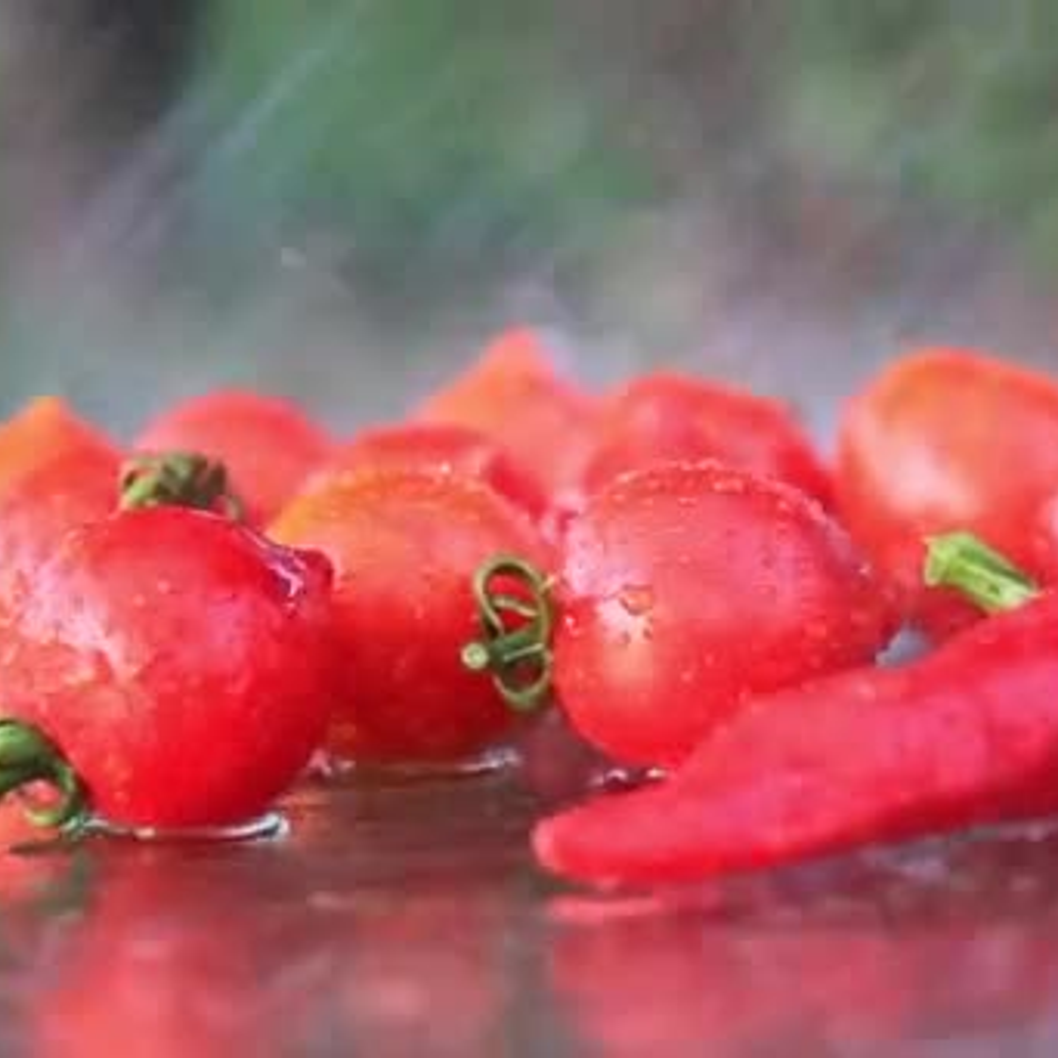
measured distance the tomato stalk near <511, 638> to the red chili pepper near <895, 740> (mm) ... 68
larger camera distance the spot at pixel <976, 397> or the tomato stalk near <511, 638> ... spot at pixel <976, 397>
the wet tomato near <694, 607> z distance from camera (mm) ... 578
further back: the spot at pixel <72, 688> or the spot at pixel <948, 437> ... spot at pixel <948, 437>
